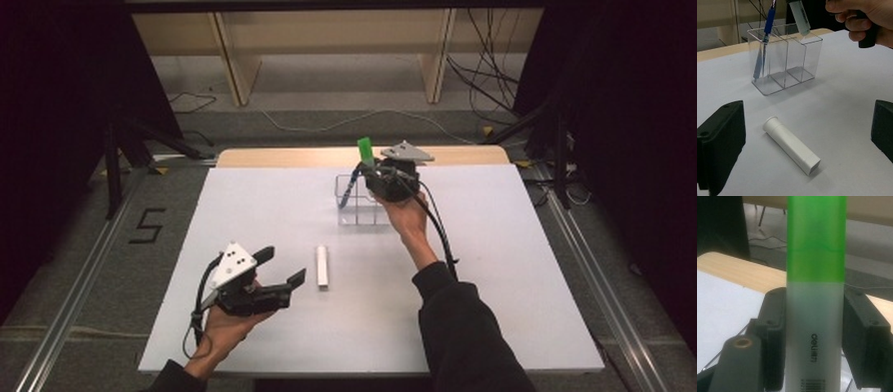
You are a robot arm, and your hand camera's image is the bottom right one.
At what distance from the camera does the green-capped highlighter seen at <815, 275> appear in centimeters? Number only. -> 7.6
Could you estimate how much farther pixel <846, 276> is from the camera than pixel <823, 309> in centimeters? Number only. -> 152.9
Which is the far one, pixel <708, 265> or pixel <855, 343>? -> pixel <708, 265>
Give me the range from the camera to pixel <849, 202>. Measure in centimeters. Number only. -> 147.7
